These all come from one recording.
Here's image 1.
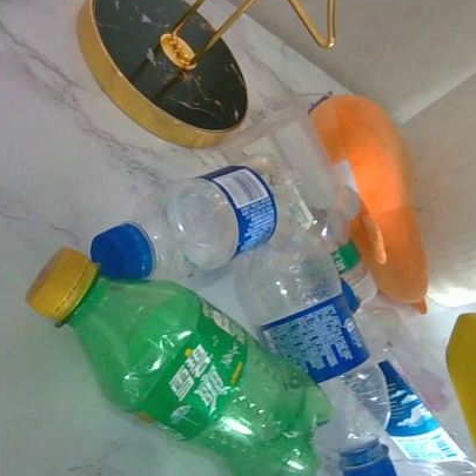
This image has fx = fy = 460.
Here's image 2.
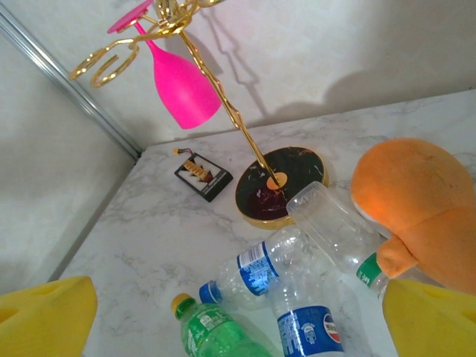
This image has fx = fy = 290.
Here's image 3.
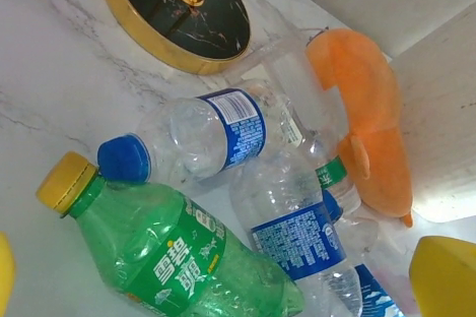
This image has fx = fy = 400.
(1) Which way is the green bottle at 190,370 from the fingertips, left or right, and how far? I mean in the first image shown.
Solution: Left 1.1 cm
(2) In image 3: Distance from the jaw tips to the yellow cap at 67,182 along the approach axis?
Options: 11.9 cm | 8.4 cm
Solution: 8.4 cm
